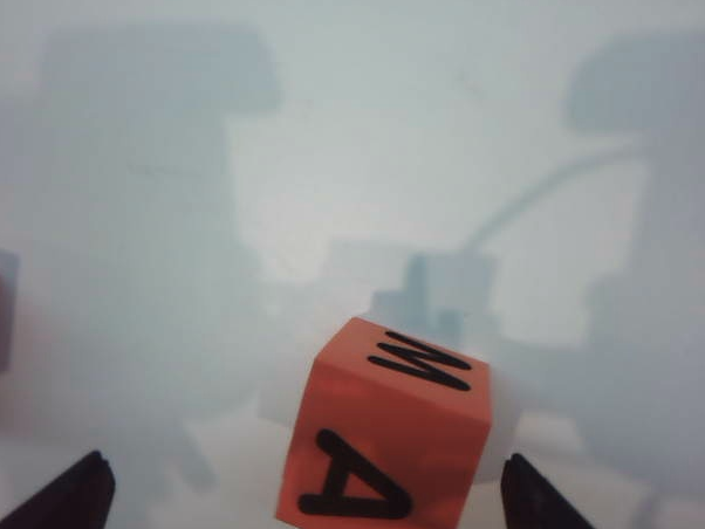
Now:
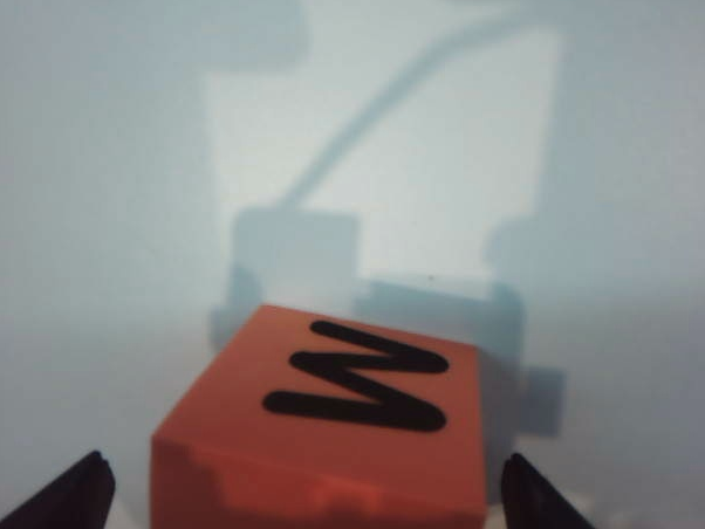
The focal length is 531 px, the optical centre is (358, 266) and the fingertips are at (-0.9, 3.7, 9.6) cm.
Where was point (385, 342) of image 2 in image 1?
[431, 349]
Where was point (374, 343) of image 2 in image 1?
[422, 345]
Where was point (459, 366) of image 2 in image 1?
[478, 370]
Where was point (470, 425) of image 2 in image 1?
[482, 392]
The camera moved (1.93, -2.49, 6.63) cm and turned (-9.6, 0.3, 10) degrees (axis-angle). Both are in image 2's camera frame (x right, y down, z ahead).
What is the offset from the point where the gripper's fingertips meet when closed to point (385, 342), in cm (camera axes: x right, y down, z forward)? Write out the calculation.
In image 1: (431, 349)
Lens distortion: small
With the camera's turn undone = (431, 349) rotated by (9.6, -0.3, -10) degrees = (433, 246)
Disparity in y = 246 − 342 = -96 px
Pixels from centre = 246 − 266 = -20 px
Depth = (focal length × move down − pixels from centre × move ahead) ÷ disparity = (531 × (-2.49) − (-20) × 6.63) ÷ (-96) = (-1322.19 − (-132.6)) ÷ (-96) = -1189.59 ÷ (-96) = 12.4 cm
Right of the camera = (x − centre x) × depth ÷ focal length = (385 − 358) × 12.4 ÷ 531 = 0.6 cm
Down from the camera = (y − centre y) × depth ÷ focal length = (342 − 266) × 12.4 ÷ 531 = 1.8 cm
From the fingertips = (right, down, depth) − fingertips = (0.6, 1.8, 12.4) − (-0.9, 3.7, 9.6) = (1.5, -1.9, 2.8) cm
Between the fingers? no
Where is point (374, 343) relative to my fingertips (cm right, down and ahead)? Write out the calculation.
In image 1: (422, 345)
Lens distortion: small
With the camera's turn undone = (422, 345) rotated by (9.6, -0.3, -10) degrees = (424, 244)
Disparity in y = 244 − 343 = -99 px
Pixels from centre = 244 − 266 = -22 px
Depth = (focal length × move down − pixels from centre × move ahead) ÷ disparity = (531 × (-2.49) − (-22) × 6.63) ÷ (-99) = (-1322.19 − (-145.86)) ÷ (-99) = -1176.33 ÷ (-99) = 11.9 cm
Right of the camera = (x − centre x) × depth ÷ focal length = (374 − 358) × 11.9 ÷ 531 = 0.4 cm
Down from the camera = (y − centre y) × depth ÷ focal length = (343 − 266) × 11.9 ÷ 531 = 1.7 cm
From the fingertips = (right, down, depth) − fingertips = (0.4, 1.7, 11.9) − (-0.9, 3.7, 9.6) = (1.3, -2.0, 2.3) cm
Between the fingers? no
